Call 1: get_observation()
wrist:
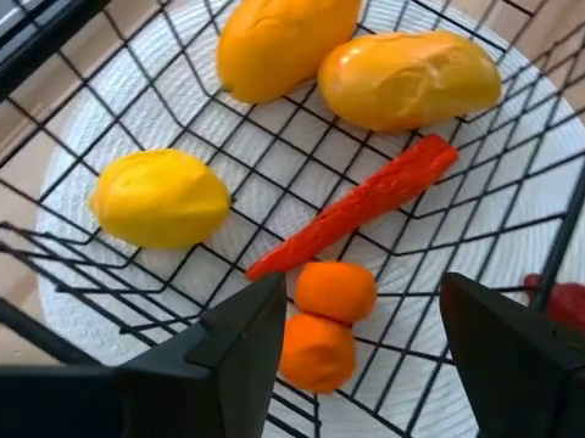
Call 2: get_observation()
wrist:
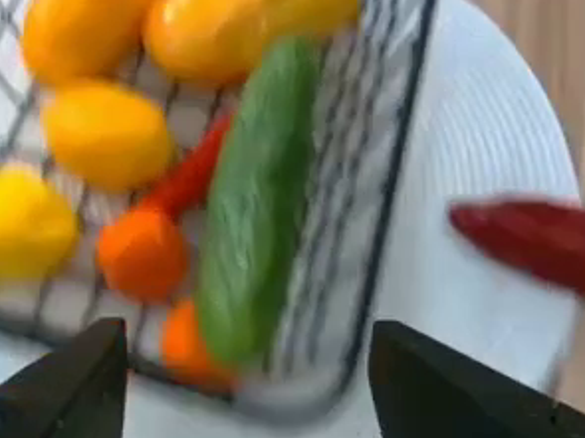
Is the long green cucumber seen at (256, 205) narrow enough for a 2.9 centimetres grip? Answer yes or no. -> No
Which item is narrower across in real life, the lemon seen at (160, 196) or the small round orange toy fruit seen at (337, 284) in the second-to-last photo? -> The small round orange toy fruit
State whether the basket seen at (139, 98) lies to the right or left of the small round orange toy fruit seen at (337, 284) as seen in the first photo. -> Left
